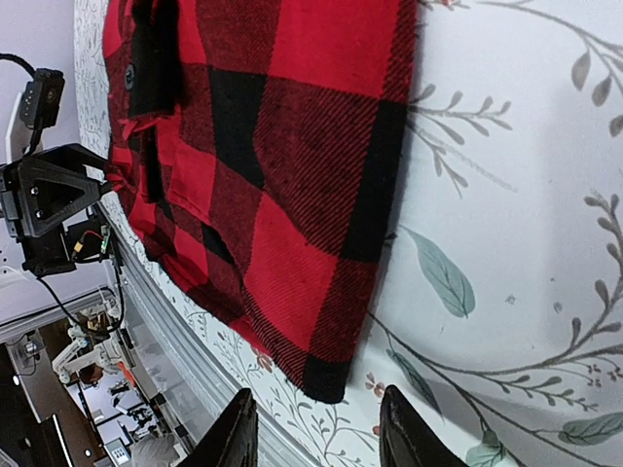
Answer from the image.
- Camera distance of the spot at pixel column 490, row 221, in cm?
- 6.5cm.
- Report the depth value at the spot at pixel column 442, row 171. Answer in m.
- 0.070m.
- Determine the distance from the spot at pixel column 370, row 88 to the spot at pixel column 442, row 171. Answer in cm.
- 2.5cm.
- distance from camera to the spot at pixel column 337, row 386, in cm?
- 10.9cm.
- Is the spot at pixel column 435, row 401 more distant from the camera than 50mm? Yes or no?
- Yes.
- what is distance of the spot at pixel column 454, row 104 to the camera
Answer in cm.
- 6.3cm.
